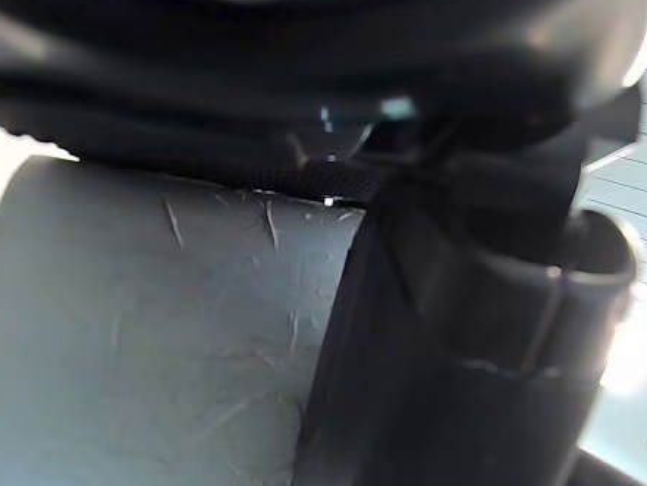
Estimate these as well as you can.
The image puts the surface at (459, 82) at a depth of 0.051 meters.
The surface at (241, 181) appears at a camera distance of 0.080 meters.
Seen from the camera, the surface at (38, 104) lies at a depth of 0.056 meters.
As far as I can tell, the surface at (126, 411) is 0.066 meters from the camera.
The Euclidean distance from the surface at (126, 411) to the surface at (459, 82) measures 0.065 meters.
In camera coordinates, the surface at (126, 480) has a depth of 0.067 meters.
Along the camera's viewing axis, the surface at (40, 400) is 0.064 meters out.
